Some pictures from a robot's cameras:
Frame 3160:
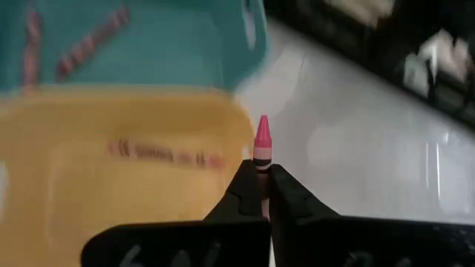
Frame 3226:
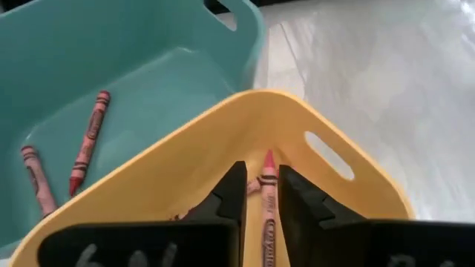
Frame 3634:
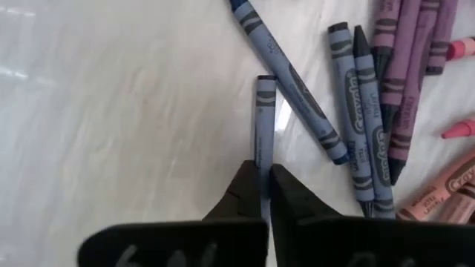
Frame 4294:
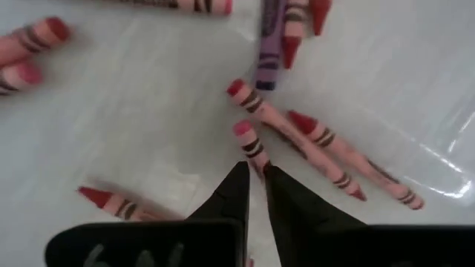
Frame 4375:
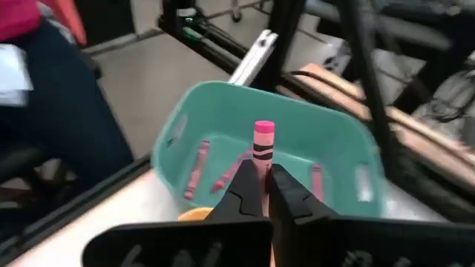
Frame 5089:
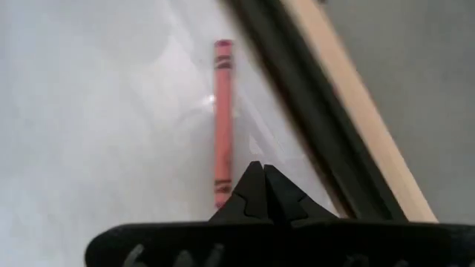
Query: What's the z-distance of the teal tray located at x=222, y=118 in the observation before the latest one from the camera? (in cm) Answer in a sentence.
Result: Seen from the camera, the teal tray located at x=222, y=118 in the observation before the latest one lies at a depth of 30.3 cm.
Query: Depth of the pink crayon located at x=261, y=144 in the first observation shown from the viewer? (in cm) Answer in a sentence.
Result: Relative to the camera, the pink crayon located at x=261, y=144 in the first observation shown sits at a depth of 9.6 cm.
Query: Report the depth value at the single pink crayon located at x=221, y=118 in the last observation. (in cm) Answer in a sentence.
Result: The picture puts the single pink crayon located at x=221, y=118 in the last observation at a depth of 12.5 cm.
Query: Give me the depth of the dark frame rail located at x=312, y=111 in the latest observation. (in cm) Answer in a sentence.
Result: The distance between the lens and the dark frame rail located at x=312, y=111 in the latest observation is 12.0 cm.
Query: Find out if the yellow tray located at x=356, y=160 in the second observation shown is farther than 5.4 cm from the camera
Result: Yes
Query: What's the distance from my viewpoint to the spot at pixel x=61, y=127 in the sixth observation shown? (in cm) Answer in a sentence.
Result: The spot at pixel x=61, y=127 in the sixth observation shown has a depth from the camera of 12.6 cm.
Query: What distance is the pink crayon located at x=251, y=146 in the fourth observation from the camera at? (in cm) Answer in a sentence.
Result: Measured from the camera, the pink crayon located at x=251, y=146 in the fourth observation is 10.8 cm away.
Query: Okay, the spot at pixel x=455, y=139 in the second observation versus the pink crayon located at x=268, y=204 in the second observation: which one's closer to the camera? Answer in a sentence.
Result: Checking the spot at pixel x=455, y=139 in the second observation against the pink crayon located at x=268, y=204 in the second observation, the one with less depth is the pink crayon located at x=268, y=204 in the second observation.
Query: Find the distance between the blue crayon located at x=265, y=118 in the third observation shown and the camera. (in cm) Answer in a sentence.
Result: The estimated depth of the blue crayon located at x=265, y=118 in the third observation shown from the camera is 9.0 cm.
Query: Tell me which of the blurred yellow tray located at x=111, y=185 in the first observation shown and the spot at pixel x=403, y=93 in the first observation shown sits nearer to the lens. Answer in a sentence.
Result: For the blurred yellow tray located at x=111, y=185 in the first observation shown versus the spot at pixel x=403, y=93 in the first observation shown, closer to the camera is the blurred yellow tray located at x=111, y=185 in the first observation shown.
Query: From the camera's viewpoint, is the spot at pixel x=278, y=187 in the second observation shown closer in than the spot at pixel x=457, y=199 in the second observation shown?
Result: Yes
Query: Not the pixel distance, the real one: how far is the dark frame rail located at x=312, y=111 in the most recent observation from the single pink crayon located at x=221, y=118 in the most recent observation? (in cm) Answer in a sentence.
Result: The actual distance between the dark frame rail located at x=312, y=111 in the most recent observation and the single pink crayon located at x=221, y=118 in the most recent observation is close to 4.6 cm.
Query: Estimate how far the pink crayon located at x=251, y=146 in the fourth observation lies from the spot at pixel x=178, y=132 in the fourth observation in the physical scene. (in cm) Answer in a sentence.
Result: As the crow flies, the spot at pixel x=178, y=132 in the fourth observation to the pink crayon located at x=251, y=146 in the fourth observation is 3.2 cm.
